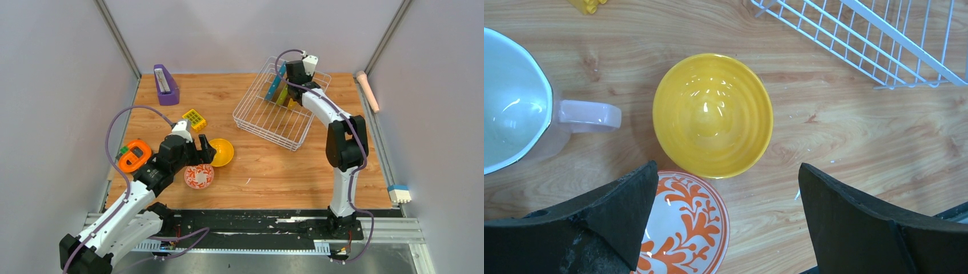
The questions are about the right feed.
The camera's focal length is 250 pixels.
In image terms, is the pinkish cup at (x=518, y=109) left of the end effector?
yes
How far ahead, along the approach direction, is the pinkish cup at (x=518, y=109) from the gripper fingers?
7.7 cm
